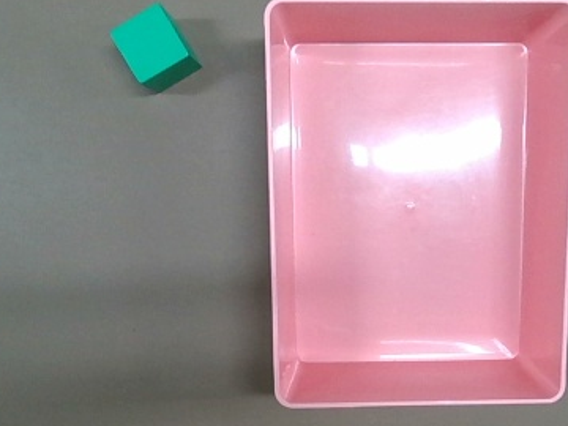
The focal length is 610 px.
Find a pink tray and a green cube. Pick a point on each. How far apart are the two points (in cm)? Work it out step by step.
Pink tray: at (423, 112), depth: about 55.9 cm
Green cube: at (160, 56), depth: about 50.0 cm
Gap in the image plane: about 22.5 cm
Depth gap = 55.9 - 50.0 = 5.9 cm
Straight-line distance = sqrt(gap in the image plane^2 + depth gap^2) = sqrt(22.5^2 + 5.9^2) = 23.3 cm
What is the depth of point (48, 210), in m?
0.567
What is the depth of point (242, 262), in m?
0.579
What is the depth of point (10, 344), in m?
0.586
